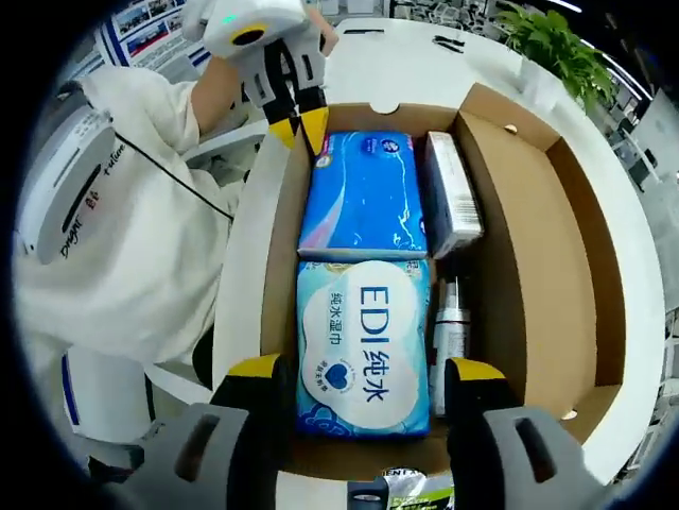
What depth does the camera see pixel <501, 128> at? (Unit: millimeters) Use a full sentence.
The z-distance from the camera to pixel <501, 128> is 179 mm.
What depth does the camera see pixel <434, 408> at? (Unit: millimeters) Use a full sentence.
The z-distance from the camera to pixel <434, 408> is 136 mm.
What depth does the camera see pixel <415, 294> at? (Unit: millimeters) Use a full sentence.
The z-distance from the camera to pixel <415, 294> is 139 mm.
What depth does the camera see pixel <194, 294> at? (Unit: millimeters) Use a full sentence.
The z-distance from the camera to pixel <194, 294> is 263 mm.
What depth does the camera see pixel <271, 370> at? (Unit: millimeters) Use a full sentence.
The z-distance from the camera to pixel <271, 370> is 87 mm.
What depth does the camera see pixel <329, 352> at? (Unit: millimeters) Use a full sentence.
The z-distance from the camera to pixel <329, 352> is 128 mm.
